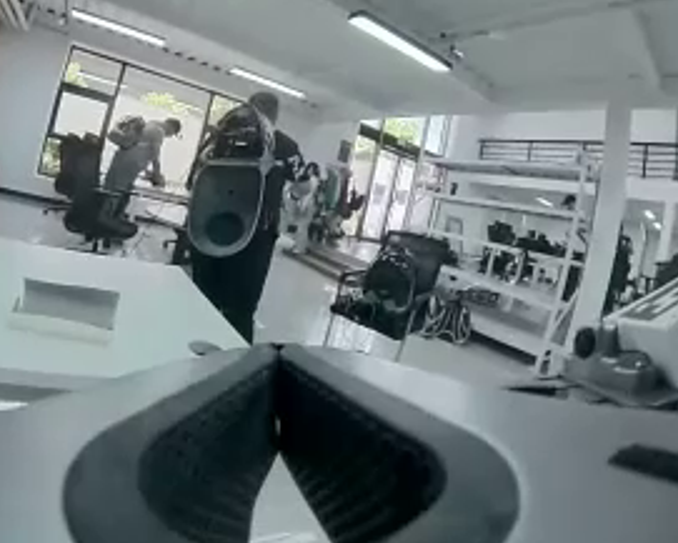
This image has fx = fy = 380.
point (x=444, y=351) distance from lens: 351cm
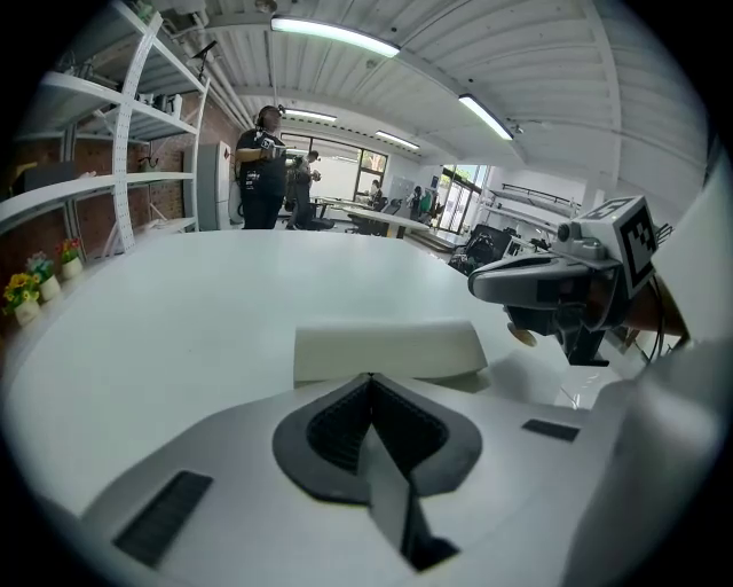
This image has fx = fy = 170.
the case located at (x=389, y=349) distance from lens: 13cm
